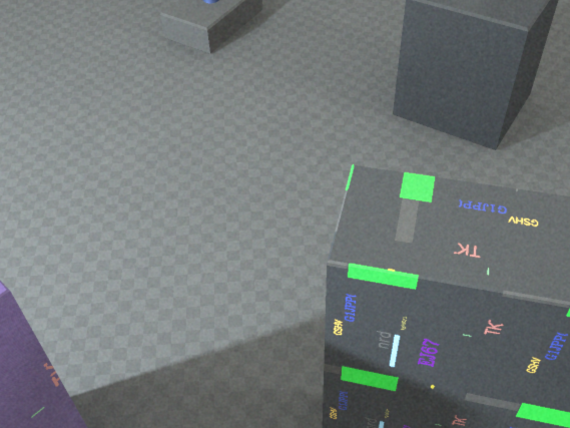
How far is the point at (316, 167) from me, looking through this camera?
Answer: 23.4 inches
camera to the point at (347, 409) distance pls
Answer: 13.3 inches
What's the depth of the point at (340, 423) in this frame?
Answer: 13.8 inches
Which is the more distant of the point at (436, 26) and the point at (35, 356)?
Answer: the point at (436, 26)
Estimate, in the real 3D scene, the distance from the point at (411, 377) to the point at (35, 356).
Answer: 6.6 inches
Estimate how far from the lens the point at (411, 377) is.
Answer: 11.8 inches
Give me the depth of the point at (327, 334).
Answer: 11.5 inches
